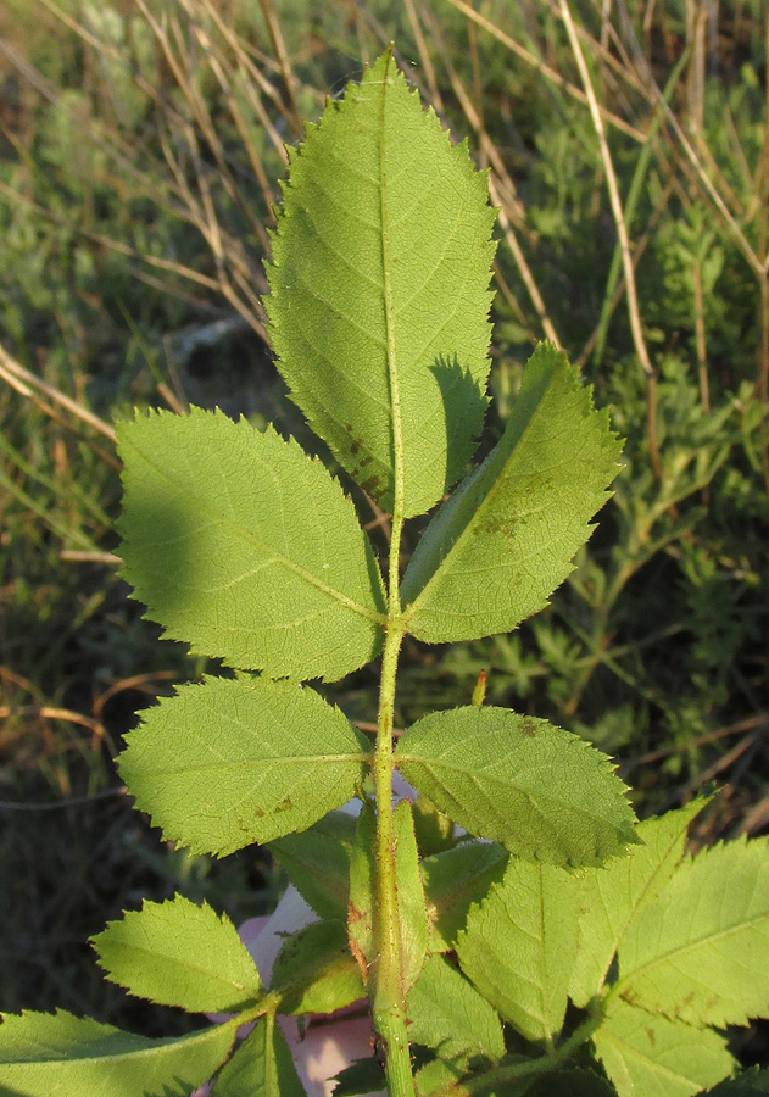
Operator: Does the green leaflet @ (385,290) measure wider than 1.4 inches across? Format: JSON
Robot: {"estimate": false}
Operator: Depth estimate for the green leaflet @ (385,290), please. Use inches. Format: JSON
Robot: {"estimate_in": 4.9}
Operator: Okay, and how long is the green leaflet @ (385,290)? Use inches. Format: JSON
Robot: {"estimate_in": 1.6}
